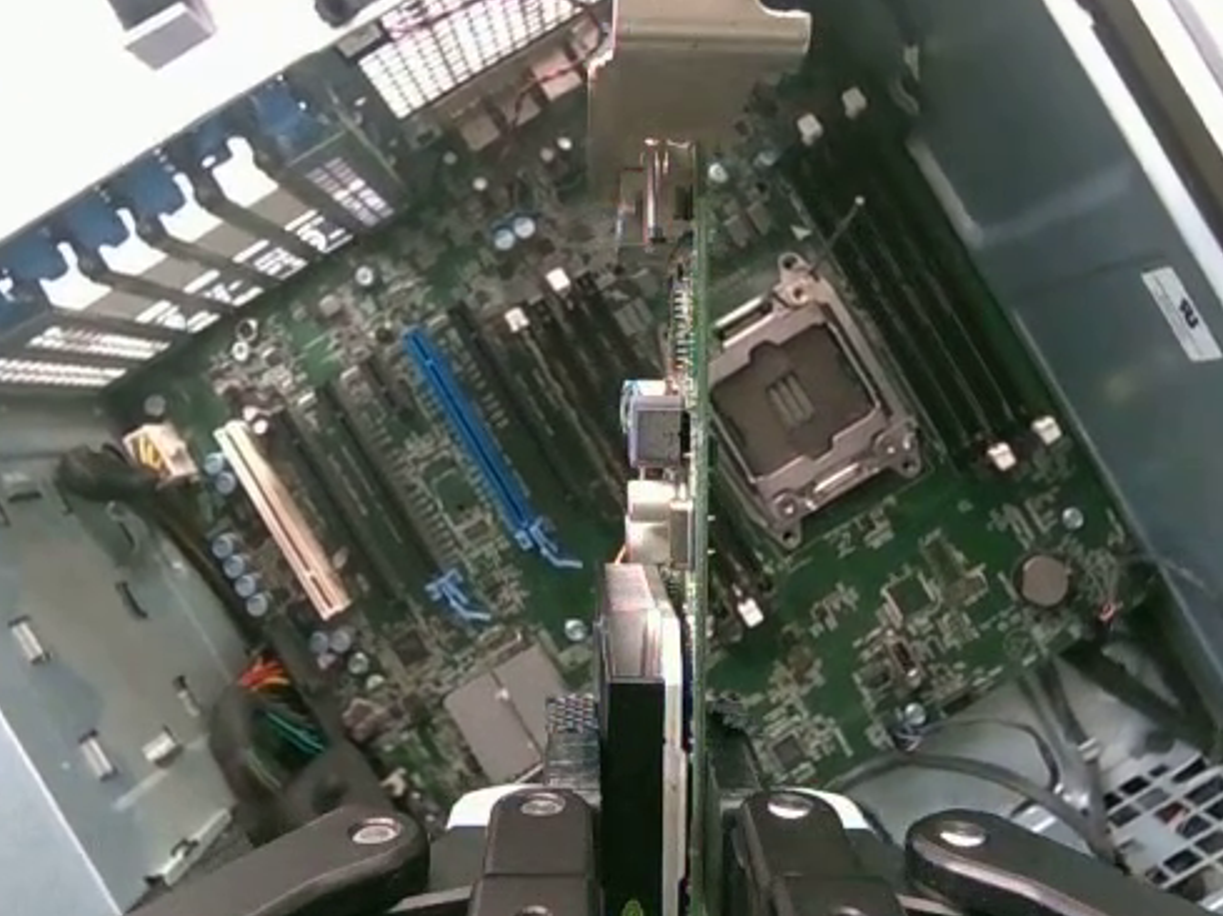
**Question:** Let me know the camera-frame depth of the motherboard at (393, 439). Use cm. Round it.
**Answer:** 40

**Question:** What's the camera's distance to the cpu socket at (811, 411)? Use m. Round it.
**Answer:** 0.39

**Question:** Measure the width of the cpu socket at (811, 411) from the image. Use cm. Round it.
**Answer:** 7

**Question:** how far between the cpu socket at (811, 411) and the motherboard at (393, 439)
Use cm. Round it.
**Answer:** 17

